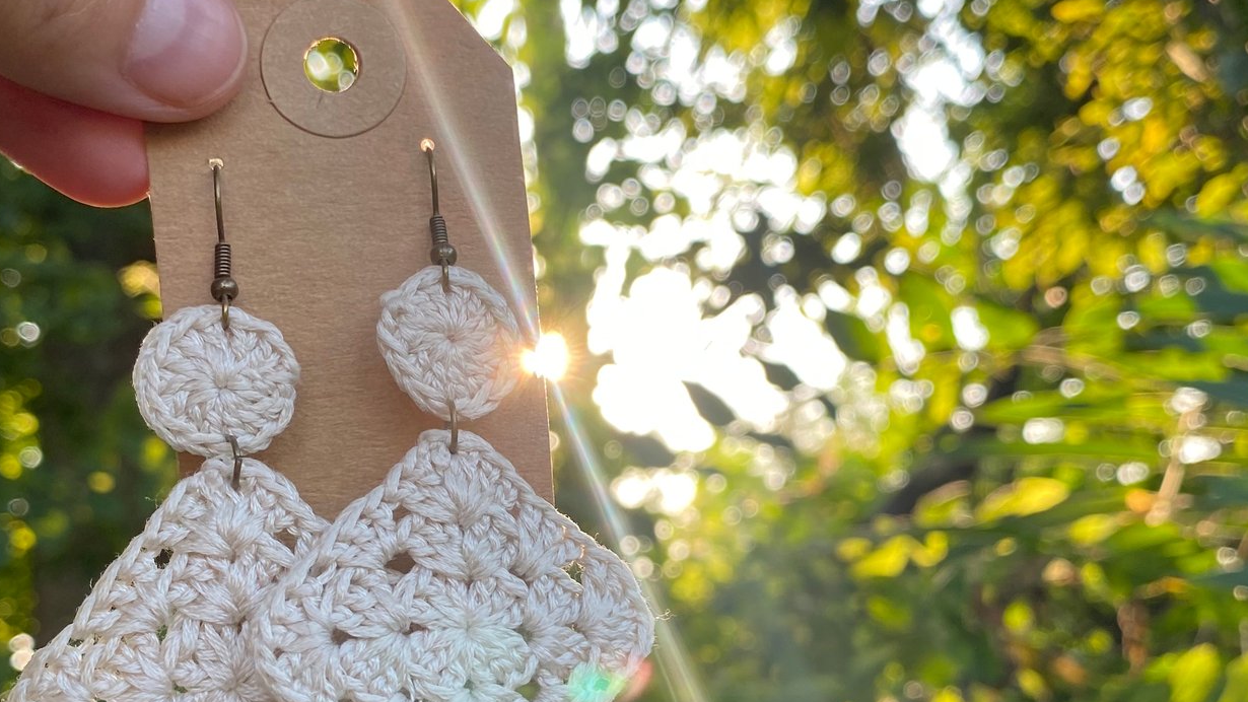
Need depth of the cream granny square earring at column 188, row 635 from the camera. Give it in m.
I'd say 0.19m.
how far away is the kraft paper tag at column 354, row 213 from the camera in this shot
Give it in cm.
The kraft paper tag at column 354, row 213 sits about 20cm away.
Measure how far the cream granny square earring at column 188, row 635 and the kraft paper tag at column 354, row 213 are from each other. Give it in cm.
Best guess: 5cm.
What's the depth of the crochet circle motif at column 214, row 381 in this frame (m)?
Depth: 0.19m.
